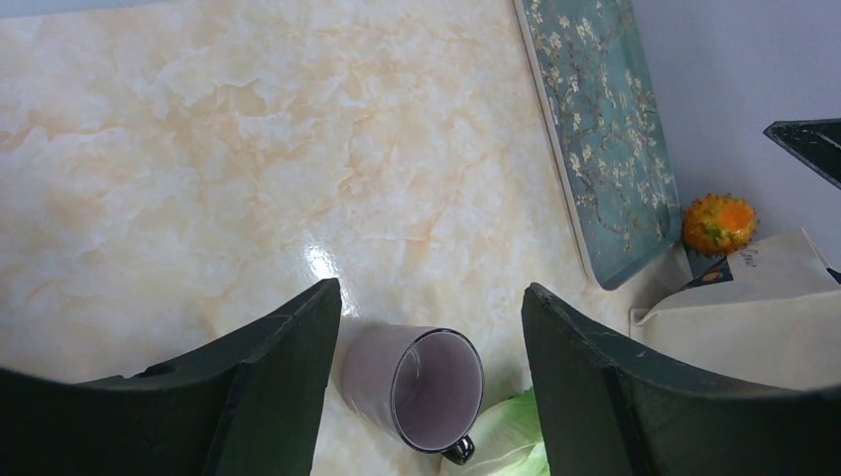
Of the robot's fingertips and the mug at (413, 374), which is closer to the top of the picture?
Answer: the robot's fingertips
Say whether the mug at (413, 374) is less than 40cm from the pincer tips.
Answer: yes
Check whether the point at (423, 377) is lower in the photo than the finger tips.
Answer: yes
